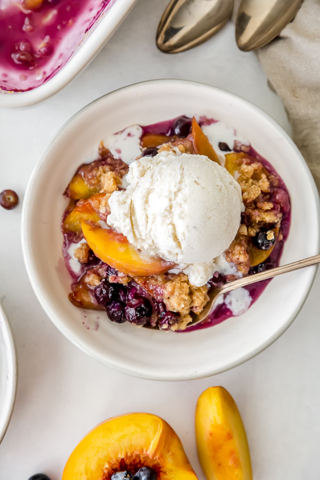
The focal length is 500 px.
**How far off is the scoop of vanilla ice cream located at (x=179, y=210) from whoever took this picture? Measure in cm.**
The scoop of vanilla ice cream located at (x=179, y=210) sits about 24.1 cm away.

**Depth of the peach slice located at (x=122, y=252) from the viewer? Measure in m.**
Depth: 0.259 m.

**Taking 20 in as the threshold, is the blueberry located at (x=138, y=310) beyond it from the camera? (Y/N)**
N.

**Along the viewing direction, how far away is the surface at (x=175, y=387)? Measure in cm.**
I'd estimate 30.4 cm.

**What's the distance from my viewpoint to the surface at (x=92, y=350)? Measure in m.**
Roughly 0.266 m.

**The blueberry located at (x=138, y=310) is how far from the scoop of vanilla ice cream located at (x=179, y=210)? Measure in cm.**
About 6.2 cm apart.

